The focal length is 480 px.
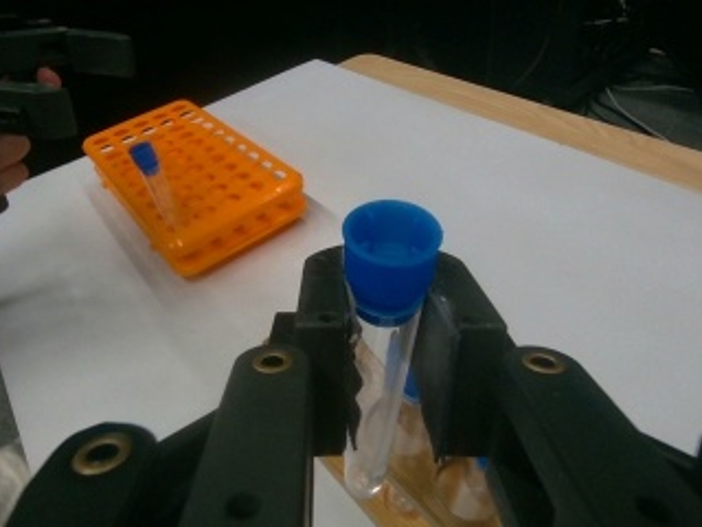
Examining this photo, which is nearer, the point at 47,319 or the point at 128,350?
the point at 128,350

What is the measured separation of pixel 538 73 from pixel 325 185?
1359 mm

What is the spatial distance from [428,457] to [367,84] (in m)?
0.54

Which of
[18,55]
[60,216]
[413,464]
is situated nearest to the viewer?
[413,464]

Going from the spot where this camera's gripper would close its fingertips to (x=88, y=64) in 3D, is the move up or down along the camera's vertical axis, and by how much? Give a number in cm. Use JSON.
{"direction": "up", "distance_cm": 13.3}

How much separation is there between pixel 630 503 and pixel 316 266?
60mm

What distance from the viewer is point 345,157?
494 mm

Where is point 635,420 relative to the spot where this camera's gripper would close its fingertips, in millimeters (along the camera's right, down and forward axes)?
(149, 78, 149)

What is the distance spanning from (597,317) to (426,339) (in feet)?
0.90

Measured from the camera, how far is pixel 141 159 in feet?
1.01

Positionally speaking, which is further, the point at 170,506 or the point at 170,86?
the point at 170,86

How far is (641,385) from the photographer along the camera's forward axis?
27.7cm

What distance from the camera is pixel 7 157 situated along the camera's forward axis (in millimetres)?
274

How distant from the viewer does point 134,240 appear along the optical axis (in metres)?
0.43

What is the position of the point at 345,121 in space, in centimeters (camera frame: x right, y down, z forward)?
(-0.7, -16.3, 55.1)

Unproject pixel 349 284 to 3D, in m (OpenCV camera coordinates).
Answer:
(0.000, 0.004, 0.083)

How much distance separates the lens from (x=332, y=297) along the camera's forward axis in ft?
0.27

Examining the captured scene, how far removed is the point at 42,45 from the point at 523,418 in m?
0.34

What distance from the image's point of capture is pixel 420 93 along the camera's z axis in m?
0.62

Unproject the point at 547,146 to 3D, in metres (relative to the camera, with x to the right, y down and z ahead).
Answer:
(0.190, -0.114, 0.468)

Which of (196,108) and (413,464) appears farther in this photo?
(196,108)

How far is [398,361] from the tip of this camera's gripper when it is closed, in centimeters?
2.6

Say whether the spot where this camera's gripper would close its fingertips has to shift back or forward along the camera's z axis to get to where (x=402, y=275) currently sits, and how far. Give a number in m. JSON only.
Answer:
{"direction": "back", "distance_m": 0.036}

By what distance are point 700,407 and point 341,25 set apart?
1496 millimetres

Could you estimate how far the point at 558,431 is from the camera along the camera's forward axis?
2.22 inches

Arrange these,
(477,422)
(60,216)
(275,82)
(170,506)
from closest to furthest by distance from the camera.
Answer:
(170,506) < (477,422) < (60,216) < (275,82)

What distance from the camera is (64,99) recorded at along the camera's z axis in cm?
21.6
